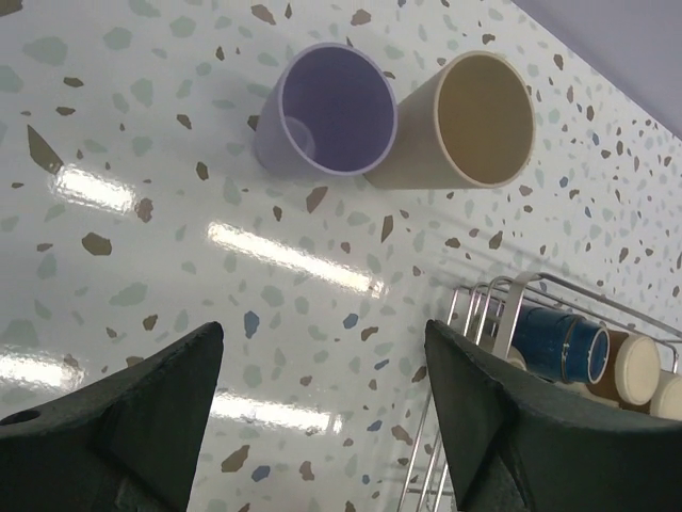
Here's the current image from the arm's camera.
Input: Tell me the distance between the point at <144, 272> and the point at <347, 298>. Report lengths in inches.
Output: 6.5 in
Input: Tell me the distance between the point at <531, 127> and the point at <279, 18>. Report lengths in inches.
Output: 8.5 in
Input: Tell me the distance between the point at <51, 161> and the point at <447, 192>. Report lengths in inches.
Output: 12.9 in
